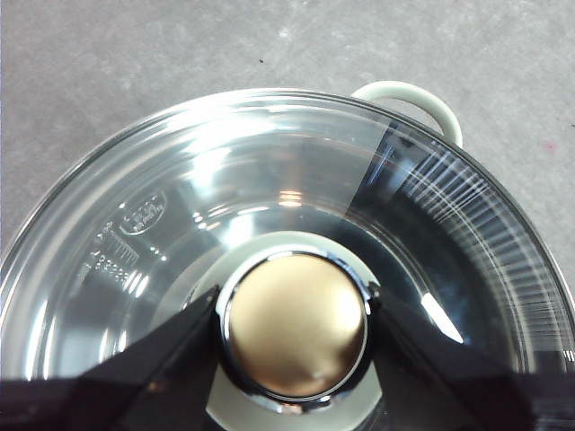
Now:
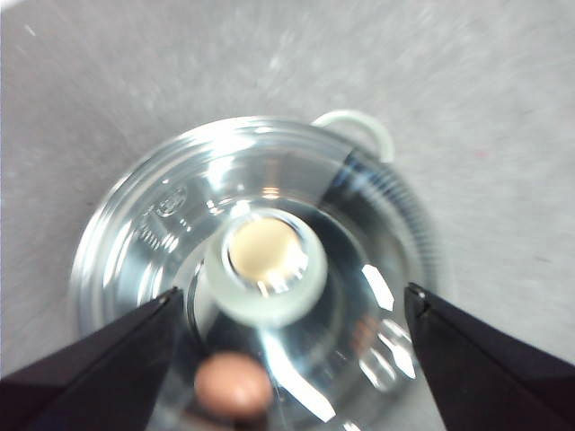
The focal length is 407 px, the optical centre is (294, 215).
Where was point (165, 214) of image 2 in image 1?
[134, 232]
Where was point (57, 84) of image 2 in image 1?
[12, 61]
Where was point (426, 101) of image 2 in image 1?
[475, 80]
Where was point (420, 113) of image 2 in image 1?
[468, 95]
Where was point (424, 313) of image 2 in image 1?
on the gripper
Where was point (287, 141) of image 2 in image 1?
[315, 123]
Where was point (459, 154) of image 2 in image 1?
[521, 147]
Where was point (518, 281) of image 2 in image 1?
out of view
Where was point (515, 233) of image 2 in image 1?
out of view
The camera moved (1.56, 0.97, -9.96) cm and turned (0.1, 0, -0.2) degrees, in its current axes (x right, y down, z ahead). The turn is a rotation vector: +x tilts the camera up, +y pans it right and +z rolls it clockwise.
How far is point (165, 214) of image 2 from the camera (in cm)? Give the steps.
In image 1: (134, 232)
Lens distortion: small
Corrected for the turn = (134, 232) rotated by (-0.1, 0, 0.2) degrees = (134, 232)
Parallax in x = 134 - 165 = -31 px
Pixels from centre = 134 - 294 = -160 px
Depth = (focal length * move right - pixels from centre * move ahead) / parallax = (407 * 1.56 - (-160) * (-9.96)) / (-31) = (634.92 - 1593.6) / (-31) = -958.68 / (-31) = 30.9 cm
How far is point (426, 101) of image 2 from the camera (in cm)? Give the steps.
In image 1: (475, 80)
Lens distortion: small
Corrected for the turn = (475, 80) rotated by (-0.1, 0, 0.2) degrees = (475, 81)
Parallax in x = 475 - 426 = 49 px
Pixels from centre = 475 - 294 = 181 px
Depth = (focal length * move right - pixels from centre * move ahead) / parallax = (407 * 1.56 - 181 * (-9.96)) / 49 = (634.92 - (-1802.76)) / 49 = 2437.68 / 49 = 49.7 cm
